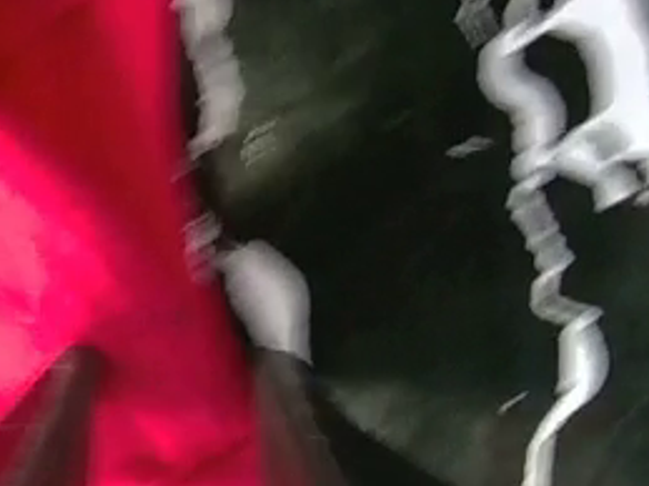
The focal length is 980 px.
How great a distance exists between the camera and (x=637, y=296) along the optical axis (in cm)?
13.7

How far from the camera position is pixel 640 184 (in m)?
0.131

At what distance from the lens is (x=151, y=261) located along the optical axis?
0.441 ft

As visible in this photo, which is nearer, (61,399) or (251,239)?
(61,399)

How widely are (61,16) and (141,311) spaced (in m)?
0.042

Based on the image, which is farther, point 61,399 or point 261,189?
point 261,189

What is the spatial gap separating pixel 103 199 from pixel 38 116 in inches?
0.56

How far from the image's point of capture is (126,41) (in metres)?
0.132

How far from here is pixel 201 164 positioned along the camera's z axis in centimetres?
14.4

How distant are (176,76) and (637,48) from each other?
60mm

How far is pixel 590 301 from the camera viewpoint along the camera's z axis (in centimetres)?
13.9

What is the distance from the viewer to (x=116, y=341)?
13.6 centimetres

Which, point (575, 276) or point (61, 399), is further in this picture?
point (575, 276)

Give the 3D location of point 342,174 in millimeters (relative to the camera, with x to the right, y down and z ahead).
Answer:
(2, -10, 140)

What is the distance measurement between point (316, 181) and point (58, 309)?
0.133 ft

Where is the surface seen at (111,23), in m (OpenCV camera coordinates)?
(-0.029, -0.030, 0.131)

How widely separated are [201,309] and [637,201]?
0.061m

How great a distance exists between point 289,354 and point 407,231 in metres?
0.025

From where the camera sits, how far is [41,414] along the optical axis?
0.110 m

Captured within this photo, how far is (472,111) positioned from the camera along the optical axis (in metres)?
0.132

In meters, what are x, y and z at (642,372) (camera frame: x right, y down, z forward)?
(0.043, 0.018, 0.141)
